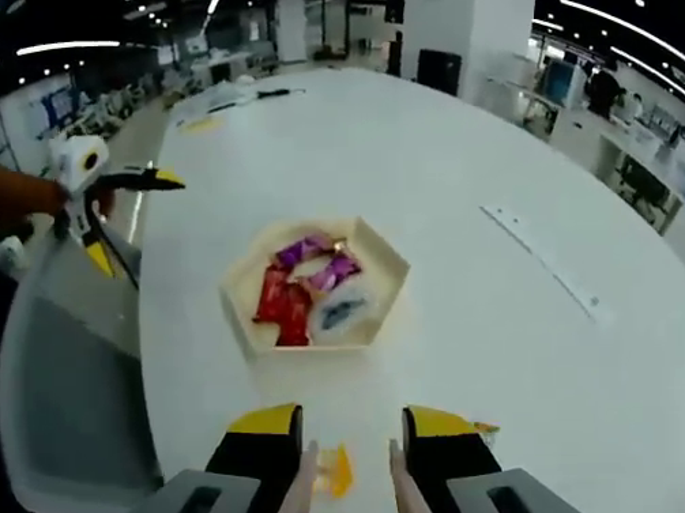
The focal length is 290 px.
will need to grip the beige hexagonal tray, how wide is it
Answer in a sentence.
The beige hexagonal tray has a width of 21.9 cm.
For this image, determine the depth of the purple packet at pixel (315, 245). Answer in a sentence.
As far as I can tell, the purple packet at pixel (315, 245) is 36.9 cm from the camera.
